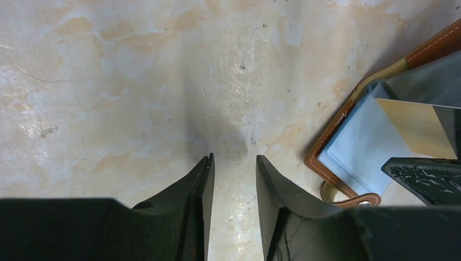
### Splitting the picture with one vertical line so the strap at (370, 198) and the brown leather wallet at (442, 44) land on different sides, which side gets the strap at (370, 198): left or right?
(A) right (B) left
(B)

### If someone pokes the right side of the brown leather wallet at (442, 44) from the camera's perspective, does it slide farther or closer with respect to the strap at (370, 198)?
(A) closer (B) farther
(A)

